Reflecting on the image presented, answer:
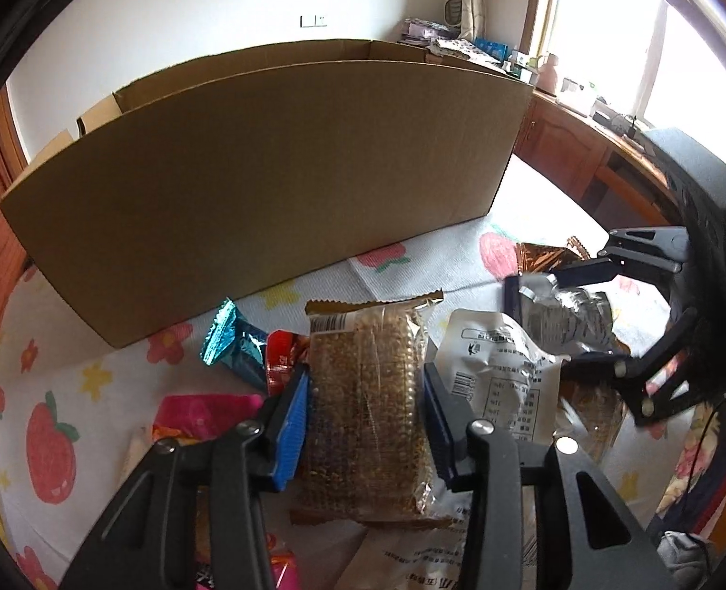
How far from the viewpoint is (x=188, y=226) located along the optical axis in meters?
0.110

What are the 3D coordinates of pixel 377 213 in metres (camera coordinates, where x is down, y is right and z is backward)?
(-0.047, 0.008, -0.166)

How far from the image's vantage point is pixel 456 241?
0.205m

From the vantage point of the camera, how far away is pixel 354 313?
0.350 feet

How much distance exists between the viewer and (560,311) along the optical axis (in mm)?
138

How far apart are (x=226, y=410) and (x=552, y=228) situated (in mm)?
289

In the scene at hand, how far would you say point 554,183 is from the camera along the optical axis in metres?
1.043

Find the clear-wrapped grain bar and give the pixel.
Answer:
[366,390]

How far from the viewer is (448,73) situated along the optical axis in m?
0.107

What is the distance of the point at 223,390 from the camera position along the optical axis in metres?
0.129

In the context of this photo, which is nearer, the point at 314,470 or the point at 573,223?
the point at 314,470

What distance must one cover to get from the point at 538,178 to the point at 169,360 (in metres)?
0.406

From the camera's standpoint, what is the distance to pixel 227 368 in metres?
0.136

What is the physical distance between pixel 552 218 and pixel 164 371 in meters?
0.341

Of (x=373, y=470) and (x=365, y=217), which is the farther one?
(x=365, y=217)

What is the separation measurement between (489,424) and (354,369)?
0.154 feet

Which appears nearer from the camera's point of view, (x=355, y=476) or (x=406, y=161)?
(x=355, y=476)

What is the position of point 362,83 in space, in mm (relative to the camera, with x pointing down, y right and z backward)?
(-86, 0, -97)
